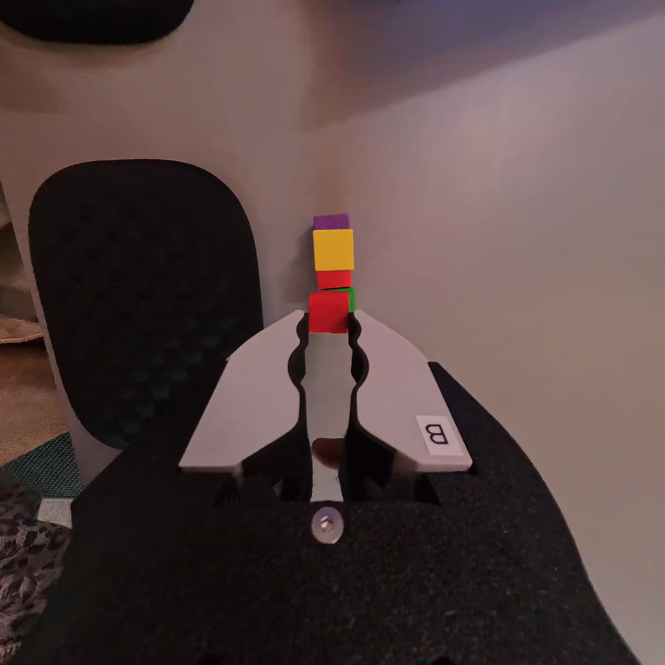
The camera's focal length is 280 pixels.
Estimate depth: the red cube seen at (x=329, y=311). (in centimeters) Roughly is fine. Don't use digits.
Answer:
fourteen centimetres
Estimate how far pixel (x=275, y=364) lies from pixel (x=344, y=328) in the physical scene. (in centimeters) Roughly is fine. Don't use digits.
Answer:
six centimetres
Checking: how far is pixel (x=275, y=364) from my camera right now? (in centimeters) Roughly is fine. Don't use digits.
Answer:
nine centimetres
